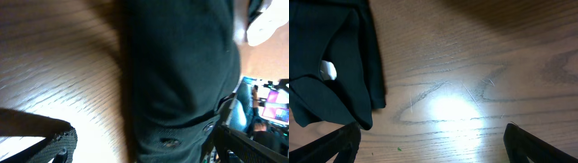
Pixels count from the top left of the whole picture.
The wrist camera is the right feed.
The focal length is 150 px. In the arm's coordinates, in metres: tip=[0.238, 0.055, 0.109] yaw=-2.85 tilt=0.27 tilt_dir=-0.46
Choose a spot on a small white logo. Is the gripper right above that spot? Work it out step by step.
Small white logo: pixel (328, 70)
Going straight down, the gripper lands at: (449, 84)
Gap right in the picture ≈ -0.161 m
Gap up in the picture ≈ 0.023 m
Picture right, in the arm's axes = (cos(yaw), sin(yaw)) = (cos(-2.85), sin(-2.85)) = (-0.958, -0.287)
Picture up, in the arm's axes = (-sin(yaw), cos(yaw)) = (0.287, -0.958)
Move = gap right · picture right + gap up · picture up = -0.161 · (-0.958, -0.287) + 0.023 · (0.287, -0.958) = (0.161, 0.024) m
New position = tip + move = (0.238, 0.055) + (0.161, 0.024) = (0.399, 0.079) m
Distance to move = √(0.161² + 0.024²) = 0.163 m
Lined up (within 0.02 m)? 0.163 ≥ 0.02, so no
